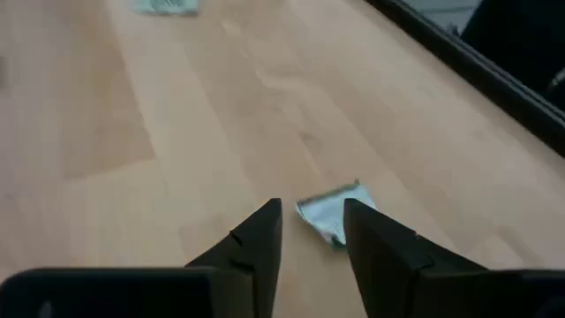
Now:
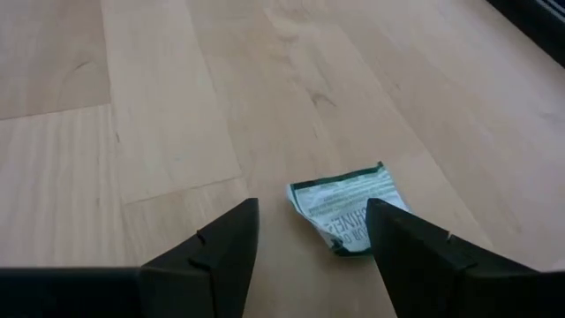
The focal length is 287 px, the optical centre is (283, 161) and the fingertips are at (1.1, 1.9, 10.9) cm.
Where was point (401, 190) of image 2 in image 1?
[374, 198]
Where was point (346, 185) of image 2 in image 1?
[335, 198]
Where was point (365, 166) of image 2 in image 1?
[346, 182]
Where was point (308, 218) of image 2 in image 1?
[312, 224]
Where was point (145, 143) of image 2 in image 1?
[184, 183]
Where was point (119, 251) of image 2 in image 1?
[182, 260]
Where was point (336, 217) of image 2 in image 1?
[331, 221]
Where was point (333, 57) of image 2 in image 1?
[313, 104]
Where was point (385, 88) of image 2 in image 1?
[356, 127]
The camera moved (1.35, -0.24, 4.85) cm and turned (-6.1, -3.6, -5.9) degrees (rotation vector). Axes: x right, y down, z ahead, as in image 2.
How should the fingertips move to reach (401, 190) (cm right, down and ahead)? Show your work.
Match in image 1: (374, 198)
Lens distortion: small, but there's too little parallax to triangulate reliably
Estimated depth ≈ 13.7 cm
Right of the camera = (x − centre x) × depth / focal length = (401 − 283) × 13.7 / 287 = 5.6 cm
Down from the camera = (y − centre y) × depth / focal length = (190 − 161) × 13.7 / 287 = 1.4 cm
From the fingertips = (right, down, depth) − fingertips = (5.6, 1.4, 13.7) − (1.1, 1.9, 10.9) = (4.5, -0.5, 2.8) cm
If I closed now, would that point be between the fingertips? no
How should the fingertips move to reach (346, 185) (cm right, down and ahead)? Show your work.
Match in image 1: (335, 198)
Lens distortion: small
Corrected for the turn = (335, 198) rotated by (6.1, 3.6, 5.9) degrees = (351, 174)
Shift in y = 174 − 185 = -11 px
Pixels from centre = 174 − 161 = 13 px
Depth = (focal length × move down − pixels from centre × move ahead) / shift = (287 × (-0.24) − 13 × 4.85) / (-11) = (-68.88 − 63.05) / (-11) = -131.93 / (-11) = 12.0 cm
Right of the camera = (x − centre x) × depth / focal length = (346 − 283) × 12.0 / 287 = 2.6 cm
Down from the camera = (y − centre y) × depth / focal length = (185 − 161) × 12.0 / 287 = 1.0 cm
From the fingertips = (right, down, depth) − fingertips = (2.6, 1.0, 12.0) − (1.1, 1.9, 10.9) = (1.5, -0.9, 1.1) cm
If I closed now, would that point be between the fingertips? maybe
